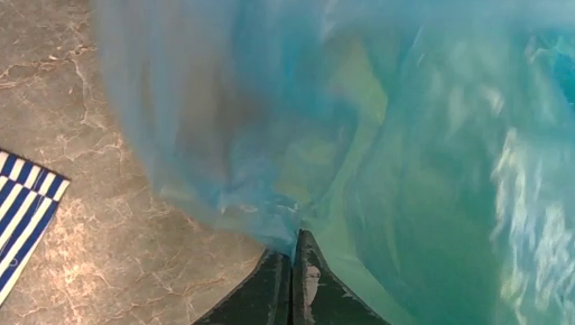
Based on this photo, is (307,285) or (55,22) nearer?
(307,285)

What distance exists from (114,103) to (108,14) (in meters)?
0.055

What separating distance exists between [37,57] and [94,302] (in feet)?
0.525

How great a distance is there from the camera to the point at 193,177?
32.5 centimetres

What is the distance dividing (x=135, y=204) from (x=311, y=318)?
0.865 feet

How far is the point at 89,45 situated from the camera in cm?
30.6

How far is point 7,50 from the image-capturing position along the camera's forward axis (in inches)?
11.57

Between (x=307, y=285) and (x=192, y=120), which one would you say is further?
(x=192, y=120)

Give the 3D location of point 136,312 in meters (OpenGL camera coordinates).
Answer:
(-0.103, -0.103, -0.329)

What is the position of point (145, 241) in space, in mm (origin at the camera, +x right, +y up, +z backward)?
(-96, -54, -327)

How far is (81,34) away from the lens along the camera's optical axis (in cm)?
30.4

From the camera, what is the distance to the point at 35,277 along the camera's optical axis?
309 millimetres

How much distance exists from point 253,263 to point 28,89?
0.609 feet

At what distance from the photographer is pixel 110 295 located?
1.062 ft

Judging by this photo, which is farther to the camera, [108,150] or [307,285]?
[108,150]

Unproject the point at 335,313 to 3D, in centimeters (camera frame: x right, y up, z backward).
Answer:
(0.8, -2.6, -8.3)

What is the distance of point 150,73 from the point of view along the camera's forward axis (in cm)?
30.9

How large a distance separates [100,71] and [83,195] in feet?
0.263

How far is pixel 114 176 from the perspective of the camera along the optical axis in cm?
31.8

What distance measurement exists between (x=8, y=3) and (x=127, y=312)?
0.207m

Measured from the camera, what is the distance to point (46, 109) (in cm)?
30.3
